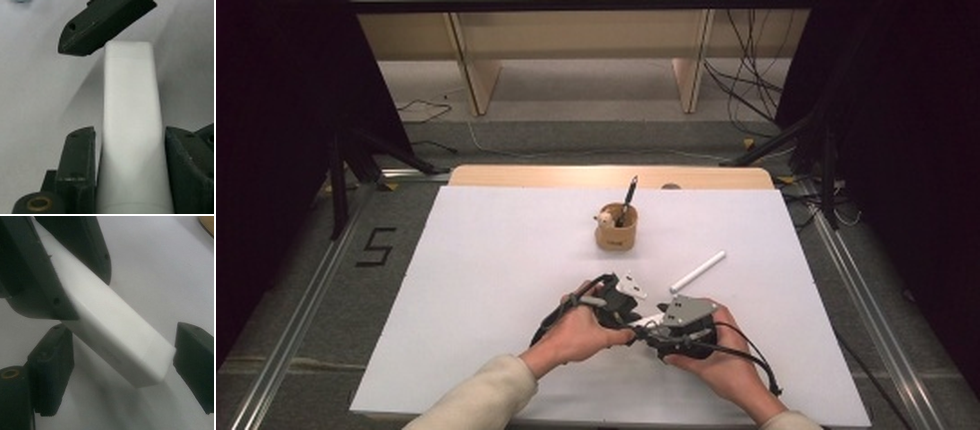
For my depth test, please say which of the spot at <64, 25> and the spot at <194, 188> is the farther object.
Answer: The spot at <64, 25>
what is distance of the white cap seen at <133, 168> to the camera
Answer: 3.1 in
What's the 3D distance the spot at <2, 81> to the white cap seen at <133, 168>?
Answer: 4.0 in
